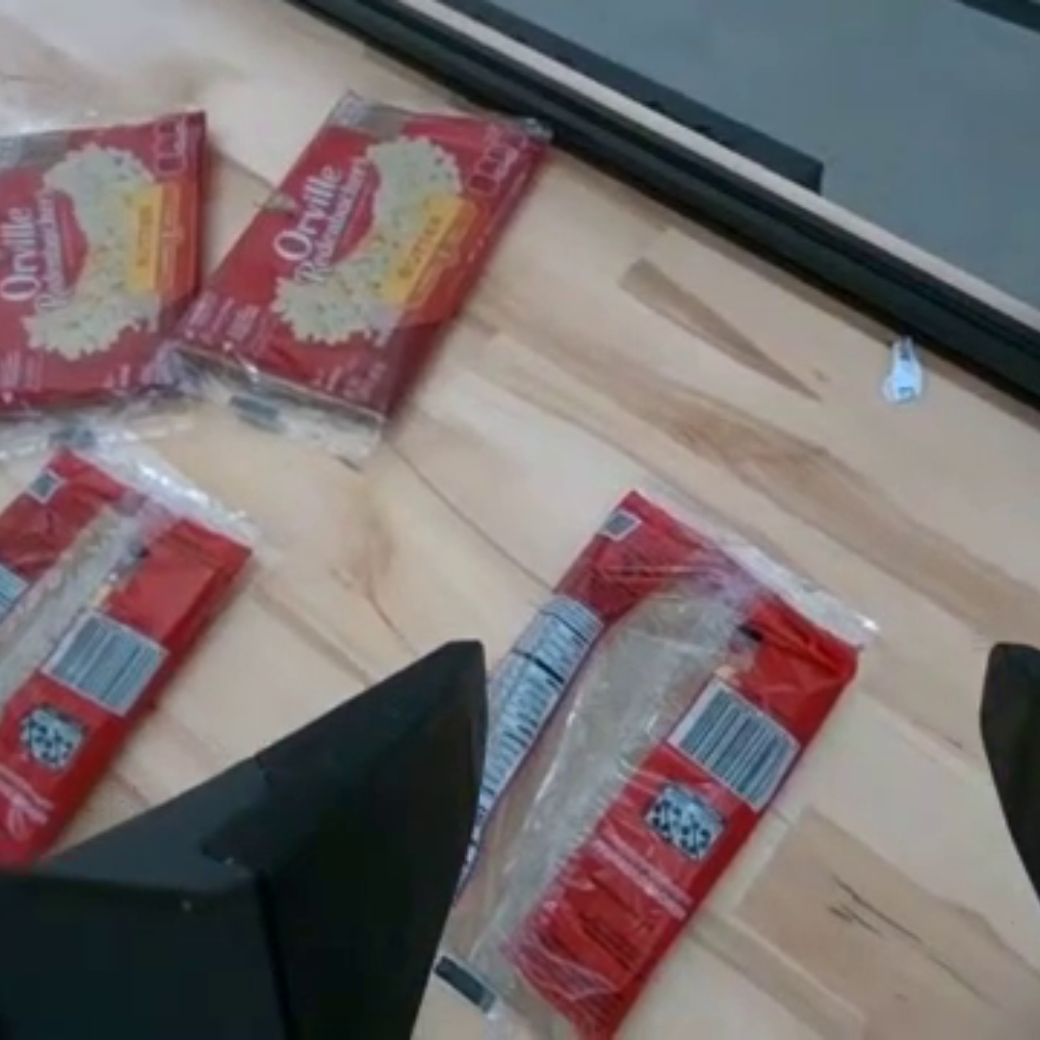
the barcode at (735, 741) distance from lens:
0.31 metres
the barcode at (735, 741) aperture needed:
0.03 metres
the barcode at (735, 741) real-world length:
0.04 metres
